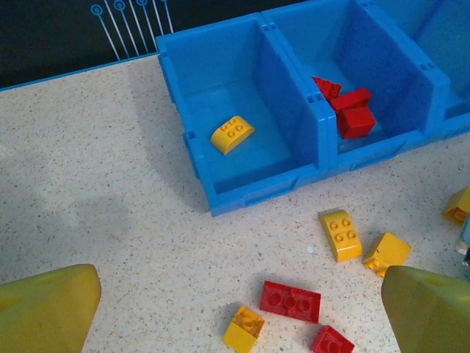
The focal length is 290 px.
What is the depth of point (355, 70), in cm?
46.0
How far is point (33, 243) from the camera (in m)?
0.372
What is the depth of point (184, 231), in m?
0.375
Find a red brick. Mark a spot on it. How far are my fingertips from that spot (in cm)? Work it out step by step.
Where the fingertips would meet: pixel (238, 281), depth ~ 9.3 cm
Red brick: pixel (290, 300), depth ~ 31.7 cm
Ahead = object depth - fingertip depth = 31.7 - 9.3 = 22.4 cm
Right of the fingertips ~ 6.0 cm
Down from the fingertips ~ 10.4 cm
Distance = sqrt(ahead**2 + right**2 + down**2) = sqrt(22.4**2 + 6.0**2 + 10.4**2) = 25.4 cm
